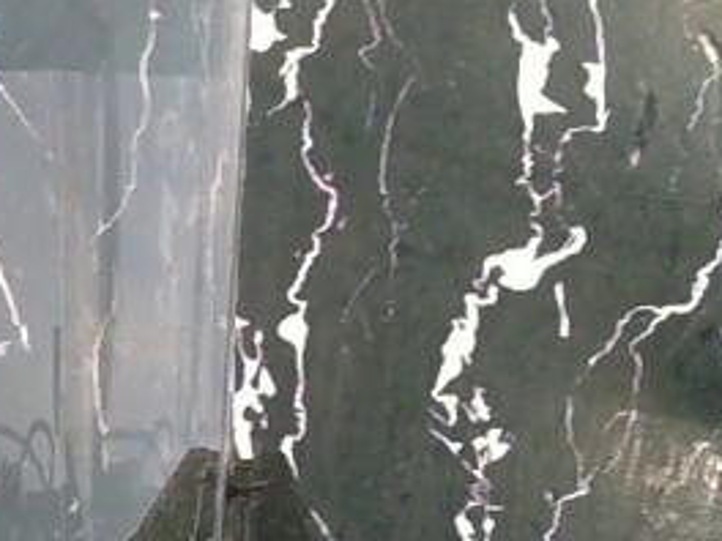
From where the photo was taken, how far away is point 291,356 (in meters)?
0.28

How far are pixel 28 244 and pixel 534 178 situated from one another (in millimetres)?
136

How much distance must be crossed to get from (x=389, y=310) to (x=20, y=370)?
109mm

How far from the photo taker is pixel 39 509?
0.31m

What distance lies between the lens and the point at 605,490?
9.89 inches

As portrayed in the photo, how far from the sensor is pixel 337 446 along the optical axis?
27.6 centimetres

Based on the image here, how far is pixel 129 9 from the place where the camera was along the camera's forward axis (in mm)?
288

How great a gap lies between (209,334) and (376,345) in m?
0.04

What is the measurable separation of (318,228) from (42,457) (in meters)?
0.10

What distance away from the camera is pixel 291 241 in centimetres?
27.6

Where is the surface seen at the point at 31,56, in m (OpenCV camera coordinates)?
(-0.084, -0.055, 0.302)

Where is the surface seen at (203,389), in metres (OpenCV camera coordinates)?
(-0.039, 0.029, 0.289)

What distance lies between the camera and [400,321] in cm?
26.7

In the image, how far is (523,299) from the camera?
255 mm

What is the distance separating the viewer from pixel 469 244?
0.848ft

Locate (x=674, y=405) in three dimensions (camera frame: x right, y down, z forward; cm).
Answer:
(6.3, 2.8, 24.4)

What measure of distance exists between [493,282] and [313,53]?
6.6 cm
